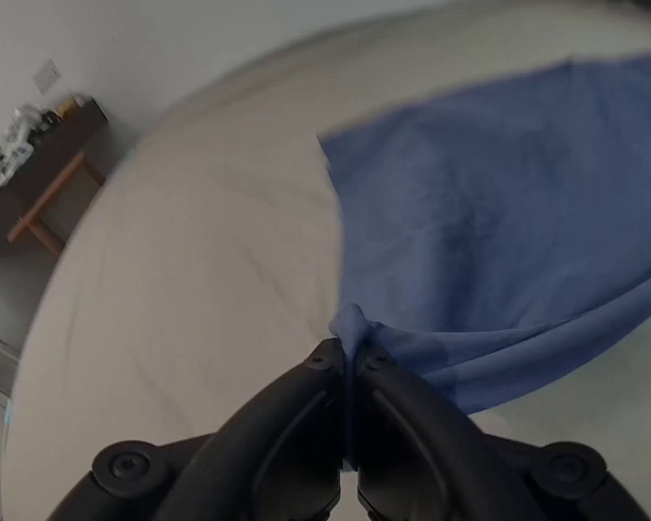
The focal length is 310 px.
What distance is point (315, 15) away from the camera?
2.850ft

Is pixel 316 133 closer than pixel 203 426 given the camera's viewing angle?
No

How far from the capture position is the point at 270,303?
0.999 feet

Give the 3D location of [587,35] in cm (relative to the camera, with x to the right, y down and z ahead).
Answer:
(56.8, -46.1, 36.8)

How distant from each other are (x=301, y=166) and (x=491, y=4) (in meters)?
0.87

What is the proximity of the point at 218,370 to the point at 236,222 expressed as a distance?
0.657 ft

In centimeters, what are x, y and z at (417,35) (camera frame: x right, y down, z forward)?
(22.7, -55.5, 60.1)

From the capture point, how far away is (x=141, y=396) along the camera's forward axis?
0.965 ft

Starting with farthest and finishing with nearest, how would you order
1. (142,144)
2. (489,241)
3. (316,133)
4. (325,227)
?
(142,144)
(316,133)
(325,227)
(489,241)

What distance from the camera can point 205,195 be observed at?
1.578 feet

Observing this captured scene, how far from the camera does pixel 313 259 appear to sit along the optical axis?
1.037 feet

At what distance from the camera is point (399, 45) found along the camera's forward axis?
0.60 metres

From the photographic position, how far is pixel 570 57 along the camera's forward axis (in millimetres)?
346

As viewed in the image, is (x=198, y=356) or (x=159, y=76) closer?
(x=198, y=356)

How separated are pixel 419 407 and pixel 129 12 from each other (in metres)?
1.41

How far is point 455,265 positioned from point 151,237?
47.3 centimetres

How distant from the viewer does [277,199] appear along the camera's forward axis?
398mm

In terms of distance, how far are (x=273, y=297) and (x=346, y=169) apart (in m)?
0.18

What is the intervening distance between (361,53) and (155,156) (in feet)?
2.01

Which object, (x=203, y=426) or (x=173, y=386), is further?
(x=173, y=386)

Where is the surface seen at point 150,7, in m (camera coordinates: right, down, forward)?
(-0.696, -0.899, 0.762)

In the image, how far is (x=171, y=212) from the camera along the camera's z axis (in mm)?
496

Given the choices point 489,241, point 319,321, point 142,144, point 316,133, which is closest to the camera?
point 489,241
